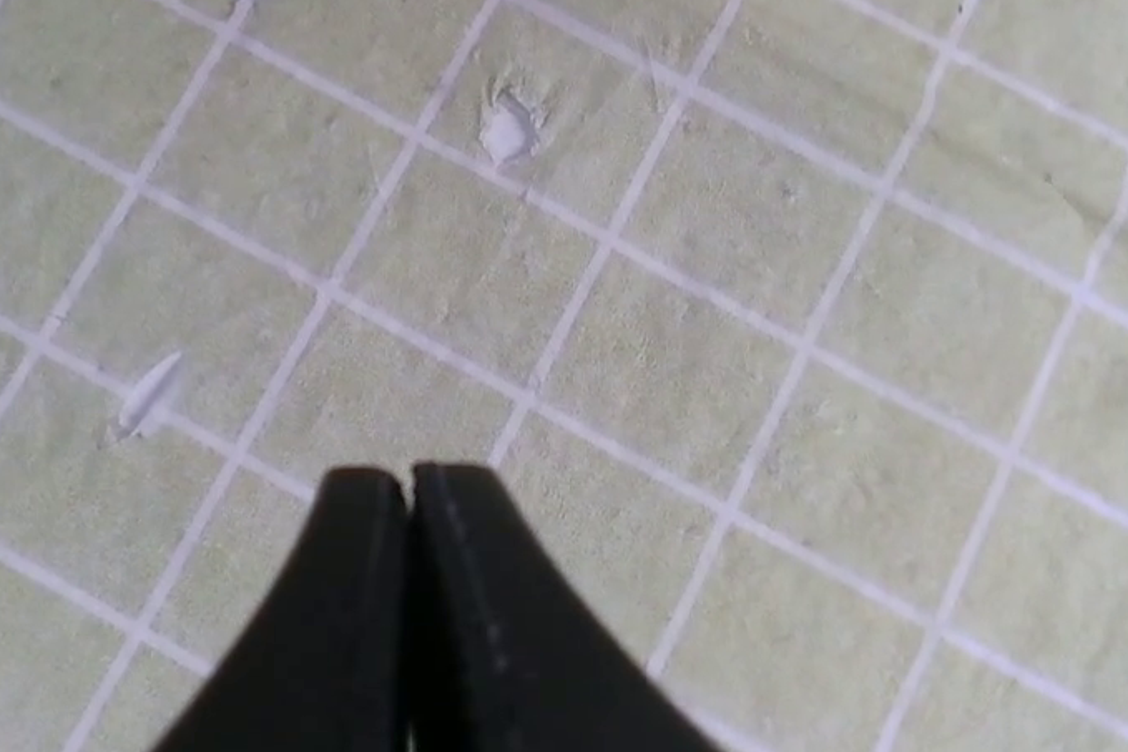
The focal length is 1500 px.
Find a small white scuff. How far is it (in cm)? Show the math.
Pixel: (153, 390)
Edges: (112, 439), (184, 354)
Apparent size = sqrt((184 - 112)^2 + (439 - 354)^2) = 111 px
Real size ≈ 2.3 cm
Depth = focal length * real size / apparent size = 1500 * 2.3 / 111 = 31.1 cm
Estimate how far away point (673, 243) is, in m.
0.331
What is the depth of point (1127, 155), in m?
0.342
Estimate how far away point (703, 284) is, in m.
0.329
